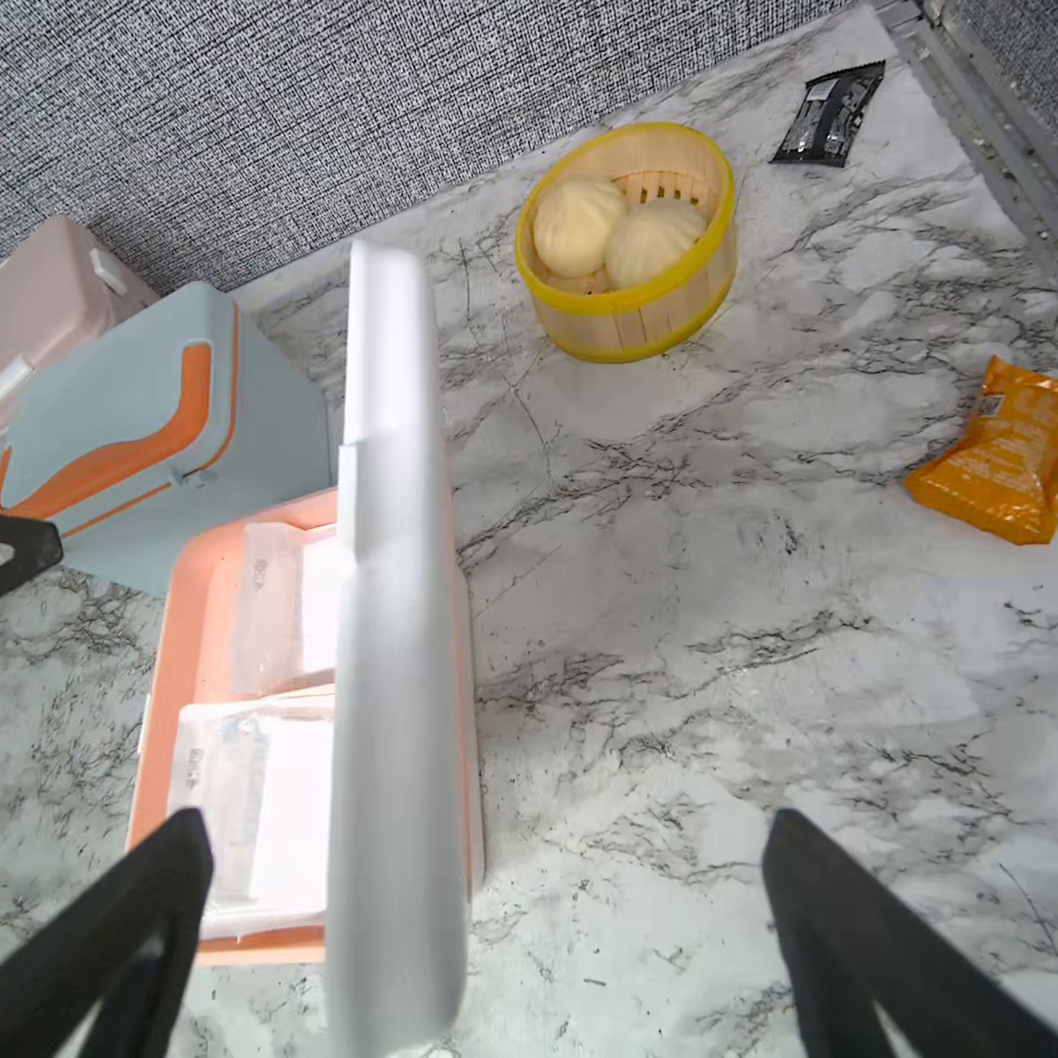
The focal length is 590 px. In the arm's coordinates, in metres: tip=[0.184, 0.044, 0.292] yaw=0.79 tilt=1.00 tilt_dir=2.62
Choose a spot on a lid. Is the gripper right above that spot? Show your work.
Lid: at (125, 420)
Going straight down, the gripper lands at: (680, 852)
Error right in the picture ≈ -0.338 m
Error up in the picture ≈ 0.253 m
Picture right, in the arm's axes = (cos(yaw), sin(yaw)) = (cos(0.79), sin(0.79)) = (0.704, 0.710)
Picture up, in the arm's axes = (-sin(yaw), cos(yaw)) = (-0.710, 0.704)
Move = error right * picture right + error up * picture up = -0.338 * (0.704, 0.710) + 0.253 * (-0.710, 0.704) = (-0.418, -0.062) m
New position = tip + move = (0.184, 0.044) + (-0.418, -0.062) = (-0.234, -0.018) m
Length of the move = sqrt((-0.418)^2 + (-0.062)^2) = 0.423 m
Lined up (within 0.02 m)? 0.423 >= 0.02, so no
